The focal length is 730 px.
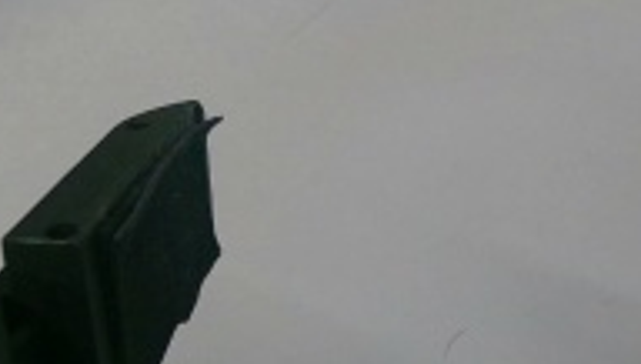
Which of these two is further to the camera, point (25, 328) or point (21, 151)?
point (21, 151)

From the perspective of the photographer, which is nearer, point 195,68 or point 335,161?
point 335,161

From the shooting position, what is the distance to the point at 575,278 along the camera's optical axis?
0.163m

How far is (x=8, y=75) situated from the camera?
0.921 ft

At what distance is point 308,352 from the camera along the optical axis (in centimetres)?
16.2

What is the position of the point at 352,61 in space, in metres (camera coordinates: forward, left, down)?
(0.249, -0.011, -0.042)

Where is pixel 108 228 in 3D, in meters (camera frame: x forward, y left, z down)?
(0.074, 0.020, 0.004)

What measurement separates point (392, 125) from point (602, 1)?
0.102m

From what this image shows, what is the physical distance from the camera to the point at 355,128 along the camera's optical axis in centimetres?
22.0

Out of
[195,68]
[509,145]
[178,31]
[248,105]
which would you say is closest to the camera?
[509,145]

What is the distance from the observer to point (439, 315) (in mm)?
162

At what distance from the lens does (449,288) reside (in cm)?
16.8

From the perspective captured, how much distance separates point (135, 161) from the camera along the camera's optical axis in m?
0.084

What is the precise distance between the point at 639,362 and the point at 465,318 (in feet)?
0.121

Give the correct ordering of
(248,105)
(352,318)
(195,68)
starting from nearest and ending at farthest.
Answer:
1. (352,318)
2. (248,105)
3. (195,68)

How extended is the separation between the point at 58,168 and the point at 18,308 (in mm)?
164

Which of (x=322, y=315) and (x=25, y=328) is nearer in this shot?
(x=25, y=328)

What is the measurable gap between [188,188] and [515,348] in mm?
90

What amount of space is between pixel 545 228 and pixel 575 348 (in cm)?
3.5

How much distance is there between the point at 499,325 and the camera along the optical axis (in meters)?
0.157

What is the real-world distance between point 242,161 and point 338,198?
1.41 inches

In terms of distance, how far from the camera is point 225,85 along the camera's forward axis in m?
0.251

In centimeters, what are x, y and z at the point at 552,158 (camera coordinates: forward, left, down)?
(19.4, -6.4, -0.6)
